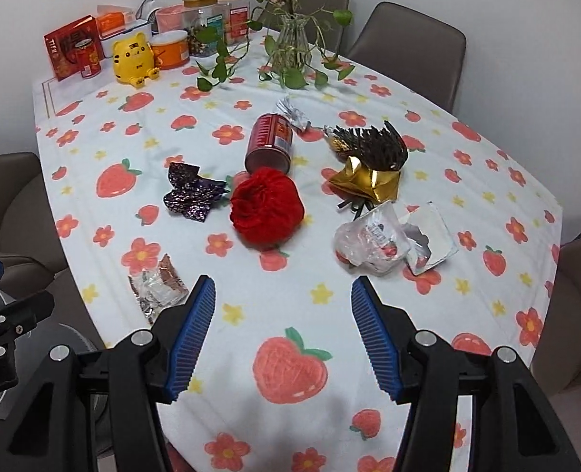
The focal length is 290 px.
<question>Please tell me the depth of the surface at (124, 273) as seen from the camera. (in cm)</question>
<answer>Roughly 32.7 cm.</answer>
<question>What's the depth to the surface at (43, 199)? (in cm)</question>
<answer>Roughly 71.3 cm.</answer>
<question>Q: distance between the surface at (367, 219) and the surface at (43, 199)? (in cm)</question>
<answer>Roughly 99.0 cm.</answer>
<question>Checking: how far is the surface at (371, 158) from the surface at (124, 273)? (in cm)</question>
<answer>Roughly 37.1 cm.</answer>
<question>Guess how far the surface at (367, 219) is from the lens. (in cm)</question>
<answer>Roughly 33.0 cm.</answer>
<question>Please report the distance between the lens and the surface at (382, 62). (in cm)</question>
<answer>Roughly 93.5 cm.</answer>
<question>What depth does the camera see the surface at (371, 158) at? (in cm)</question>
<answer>Roughly 39.9 cm.</answer>
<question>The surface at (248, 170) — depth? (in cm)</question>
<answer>Roughly 41.1 cm.</answer>
